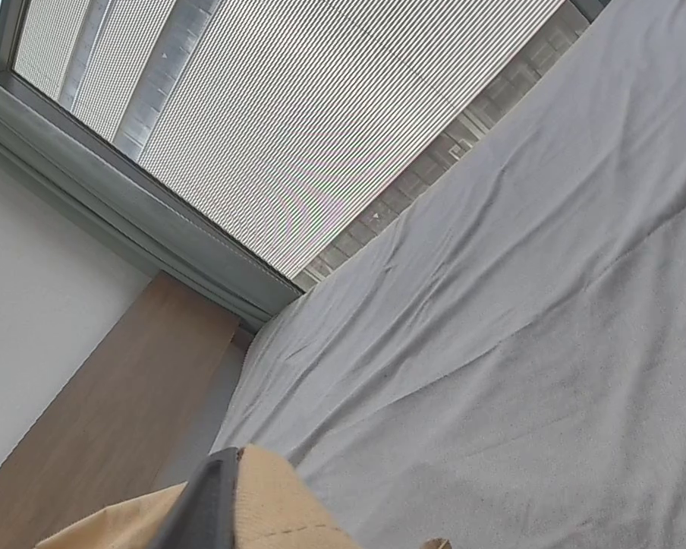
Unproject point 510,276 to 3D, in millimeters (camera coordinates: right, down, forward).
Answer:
(262, 6, 618)

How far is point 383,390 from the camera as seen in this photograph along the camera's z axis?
2.273 feet

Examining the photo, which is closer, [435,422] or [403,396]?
[435,422]

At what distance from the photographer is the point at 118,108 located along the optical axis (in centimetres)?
125.3

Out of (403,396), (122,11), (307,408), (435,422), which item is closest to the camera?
(435,422)

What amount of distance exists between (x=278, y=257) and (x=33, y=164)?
3.487 ft

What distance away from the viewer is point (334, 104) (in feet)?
3.869

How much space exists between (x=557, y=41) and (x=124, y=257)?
1.697m

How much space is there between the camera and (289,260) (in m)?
1.526

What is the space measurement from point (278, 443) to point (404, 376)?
0.351 metres

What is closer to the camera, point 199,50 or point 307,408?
point 307,408

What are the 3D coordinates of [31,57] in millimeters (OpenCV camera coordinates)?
(-1245, -908, 1145)

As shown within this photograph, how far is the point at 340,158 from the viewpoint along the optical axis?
127.5cm

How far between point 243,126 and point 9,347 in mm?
1069

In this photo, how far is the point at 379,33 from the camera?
1.045 m

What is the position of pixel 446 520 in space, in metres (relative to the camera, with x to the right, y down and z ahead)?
(0.130, 0.280, 0.425)

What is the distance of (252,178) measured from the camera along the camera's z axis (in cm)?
135.8

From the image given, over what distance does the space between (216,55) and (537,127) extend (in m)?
0.961

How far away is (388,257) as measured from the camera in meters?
1.055

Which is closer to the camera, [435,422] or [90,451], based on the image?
[435,422]

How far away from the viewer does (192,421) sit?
1187mm

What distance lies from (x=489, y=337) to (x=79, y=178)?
1409 mm

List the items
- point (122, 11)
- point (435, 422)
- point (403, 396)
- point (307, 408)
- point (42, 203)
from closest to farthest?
point (435, 422), point (403, 396), point (307, 408), point (122, 11), point (42, 203)
